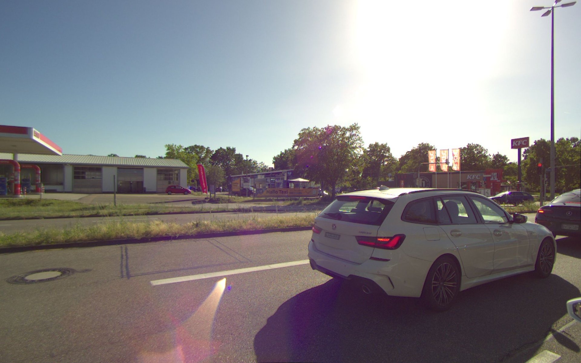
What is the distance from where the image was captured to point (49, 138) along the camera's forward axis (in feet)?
109

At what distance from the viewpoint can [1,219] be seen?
14.6 metres

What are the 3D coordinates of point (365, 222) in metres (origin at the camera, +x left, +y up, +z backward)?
(-0.86, -0.44, -3.52)

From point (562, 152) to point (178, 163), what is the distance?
8038 cm

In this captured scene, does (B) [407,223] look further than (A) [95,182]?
No

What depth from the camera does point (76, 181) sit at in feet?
154

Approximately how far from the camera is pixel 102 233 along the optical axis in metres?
7.41

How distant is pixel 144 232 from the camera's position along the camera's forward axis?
25.7ft

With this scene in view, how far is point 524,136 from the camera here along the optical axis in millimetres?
77907

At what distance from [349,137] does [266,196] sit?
11.1 m

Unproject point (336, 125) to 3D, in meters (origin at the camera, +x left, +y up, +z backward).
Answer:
(-4.74, 6.10, -32.28)

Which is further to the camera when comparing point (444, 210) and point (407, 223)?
point (444, 210)

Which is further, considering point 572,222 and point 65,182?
point 65,182

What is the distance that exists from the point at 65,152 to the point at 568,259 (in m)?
67.2

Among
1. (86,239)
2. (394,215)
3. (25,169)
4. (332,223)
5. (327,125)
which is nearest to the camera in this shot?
(394,215)

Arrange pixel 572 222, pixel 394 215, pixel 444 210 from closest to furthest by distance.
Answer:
pixel 394 215 < pixel 444 210 < pixel 572 222

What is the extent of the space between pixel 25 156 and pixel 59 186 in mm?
6300

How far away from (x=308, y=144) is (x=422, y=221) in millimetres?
27258

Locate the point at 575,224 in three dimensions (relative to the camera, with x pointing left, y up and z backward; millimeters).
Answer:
(-7158, -989, -7552)

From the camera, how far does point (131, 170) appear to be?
5085 cm

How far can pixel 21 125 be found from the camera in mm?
25763

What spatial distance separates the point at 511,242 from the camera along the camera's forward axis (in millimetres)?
4455

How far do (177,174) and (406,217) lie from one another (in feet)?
183
